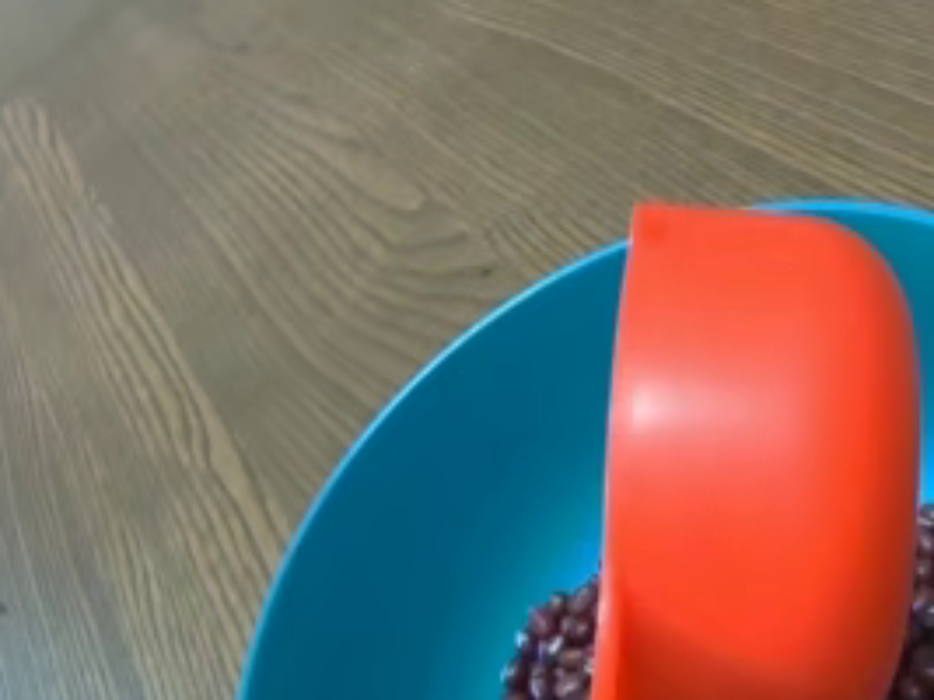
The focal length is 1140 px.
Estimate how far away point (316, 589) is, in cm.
22.7
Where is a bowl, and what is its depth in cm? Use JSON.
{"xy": [449, 526], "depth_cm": 24.8}
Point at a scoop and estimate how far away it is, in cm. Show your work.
Position in the image: (760, 463)
Edges: (603, 577), (906, 602)
Size in pixels = sqrt((906 - 603)**2 + (602 - 577)**2) = 304 px
Actual size ~ 2.9 cm
Depth = focal length * actual size / size in pixels = 1140 * 2.9 / 304 = 10.9 cm
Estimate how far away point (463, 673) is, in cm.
25.0
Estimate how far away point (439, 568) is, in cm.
24.8
